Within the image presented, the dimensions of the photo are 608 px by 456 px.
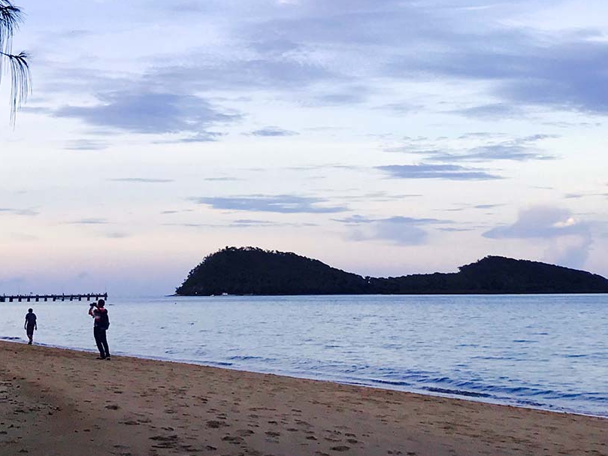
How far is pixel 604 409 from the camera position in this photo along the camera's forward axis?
20.3 m

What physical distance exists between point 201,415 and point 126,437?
8.42ft

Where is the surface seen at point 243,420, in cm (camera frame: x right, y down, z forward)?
(-80, 256, 1124)

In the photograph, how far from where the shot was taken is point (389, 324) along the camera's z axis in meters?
68.1

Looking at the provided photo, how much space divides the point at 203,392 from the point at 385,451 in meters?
6.39

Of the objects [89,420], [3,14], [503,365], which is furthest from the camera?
[503,365]

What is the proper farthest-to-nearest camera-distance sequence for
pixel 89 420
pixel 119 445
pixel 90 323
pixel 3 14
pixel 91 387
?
pixel 90 323
pixel 91 387
pixel 89 420
pixel 119 445
pixel 3 14

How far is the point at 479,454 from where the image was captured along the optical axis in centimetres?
1001

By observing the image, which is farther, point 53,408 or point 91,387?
point 91,387

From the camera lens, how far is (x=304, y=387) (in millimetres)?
18815

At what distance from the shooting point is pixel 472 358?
35160mm

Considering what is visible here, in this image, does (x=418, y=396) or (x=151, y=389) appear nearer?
(x=151, y=389)

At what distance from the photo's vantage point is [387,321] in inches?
3001

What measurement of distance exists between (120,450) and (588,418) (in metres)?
11.6

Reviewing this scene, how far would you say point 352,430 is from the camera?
11144 millimetres

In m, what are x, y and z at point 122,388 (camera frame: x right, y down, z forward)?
(-3.21, 2.83, 14.83)

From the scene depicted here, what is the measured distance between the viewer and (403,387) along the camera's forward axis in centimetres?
2337

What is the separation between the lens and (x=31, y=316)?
32328 millimetres

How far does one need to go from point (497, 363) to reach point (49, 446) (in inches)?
1074

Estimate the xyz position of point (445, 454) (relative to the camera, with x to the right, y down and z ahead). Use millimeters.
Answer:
(1591, 2569, 9712)

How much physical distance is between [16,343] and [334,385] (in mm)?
18665

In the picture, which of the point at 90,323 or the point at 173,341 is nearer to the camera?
the point at 173,341

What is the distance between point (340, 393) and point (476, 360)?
59.3ft
